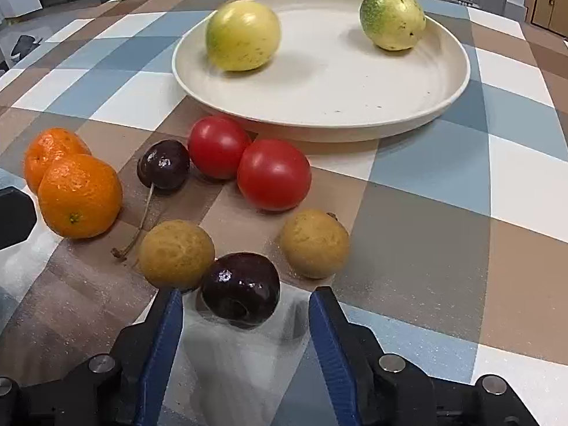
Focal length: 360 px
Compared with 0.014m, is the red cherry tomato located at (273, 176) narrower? no
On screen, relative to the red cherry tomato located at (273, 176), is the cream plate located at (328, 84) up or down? up
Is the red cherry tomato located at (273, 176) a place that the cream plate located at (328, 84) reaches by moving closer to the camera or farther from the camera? closer
